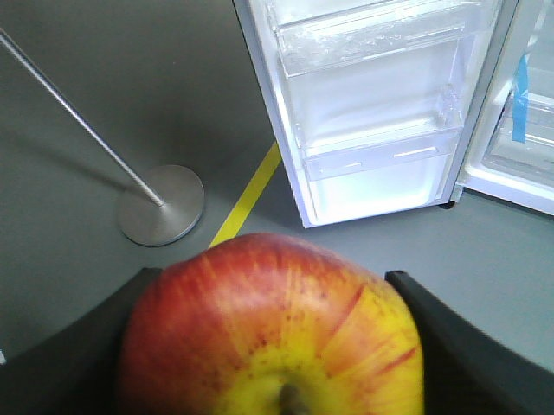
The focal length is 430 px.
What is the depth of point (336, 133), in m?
0.805
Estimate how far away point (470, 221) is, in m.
1.131
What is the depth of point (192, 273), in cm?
9.2
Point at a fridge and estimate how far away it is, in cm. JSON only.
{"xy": [395, 98], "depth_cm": 74.5}
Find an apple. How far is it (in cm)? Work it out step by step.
Location: (266, 324)
Endpoints: (128, 324), (414, 324)
Size in pixels = 414 − 128 = 286 px
Real size ≈ 6.1 cm
Distance = focal length × real size / size in pixels = 430 × 6.1 / 286 = 9.2 cm
